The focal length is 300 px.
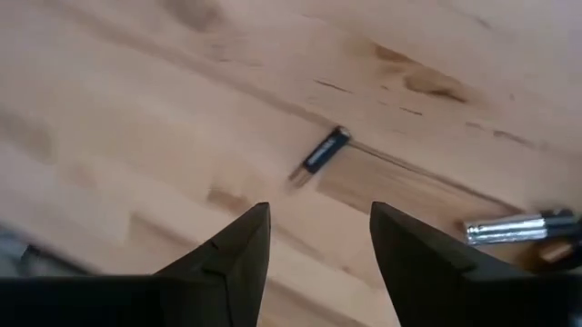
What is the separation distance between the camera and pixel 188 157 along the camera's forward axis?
0.20 meters

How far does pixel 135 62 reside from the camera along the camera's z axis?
0.18 metres

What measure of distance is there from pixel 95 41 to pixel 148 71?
0.04m

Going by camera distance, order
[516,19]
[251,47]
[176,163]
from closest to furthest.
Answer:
1. [516,19]
2. [251,47]
3. [176,163]

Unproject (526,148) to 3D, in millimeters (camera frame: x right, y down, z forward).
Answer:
(115, -8, 147)

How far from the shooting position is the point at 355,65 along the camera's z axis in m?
0.15

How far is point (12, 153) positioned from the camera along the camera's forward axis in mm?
241

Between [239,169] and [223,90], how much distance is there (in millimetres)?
52

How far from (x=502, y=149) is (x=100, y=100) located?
245 millimetres

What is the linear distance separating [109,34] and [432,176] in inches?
8.14

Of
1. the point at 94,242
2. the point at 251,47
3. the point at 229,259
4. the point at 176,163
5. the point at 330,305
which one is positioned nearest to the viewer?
the point at 229,259

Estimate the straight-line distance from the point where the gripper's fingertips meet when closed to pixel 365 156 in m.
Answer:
0.07

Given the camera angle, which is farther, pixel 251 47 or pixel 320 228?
pixel 320 228

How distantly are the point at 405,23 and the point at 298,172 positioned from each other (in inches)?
3.87

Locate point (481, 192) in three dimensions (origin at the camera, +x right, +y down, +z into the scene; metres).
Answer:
(0.102, 0.015, 0.162)

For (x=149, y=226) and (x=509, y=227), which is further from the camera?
(x=149, y=226)

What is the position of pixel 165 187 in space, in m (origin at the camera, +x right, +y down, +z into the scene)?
(-0.097, 0.017, 0.216)

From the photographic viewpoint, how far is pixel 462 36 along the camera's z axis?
13.3 cm

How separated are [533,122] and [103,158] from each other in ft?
0.89

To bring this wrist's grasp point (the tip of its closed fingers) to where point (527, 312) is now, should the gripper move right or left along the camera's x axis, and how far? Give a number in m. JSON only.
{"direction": "right", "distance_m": 0.023}

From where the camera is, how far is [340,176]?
178mm

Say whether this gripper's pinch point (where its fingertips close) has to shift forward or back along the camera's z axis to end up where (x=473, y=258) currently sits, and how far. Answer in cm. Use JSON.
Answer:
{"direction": "back", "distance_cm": 4.5}

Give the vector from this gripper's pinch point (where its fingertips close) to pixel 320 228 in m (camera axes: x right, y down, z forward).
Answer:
(0.005, 0.024, 0.090)

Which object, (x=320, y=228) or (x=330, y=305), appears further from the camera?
(x=330, y=305)

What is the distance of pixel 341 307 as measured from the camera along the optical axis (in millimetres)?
227

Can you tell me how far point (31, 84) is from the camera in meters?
0.21

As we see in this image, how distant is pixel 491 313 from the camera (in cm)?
4.9
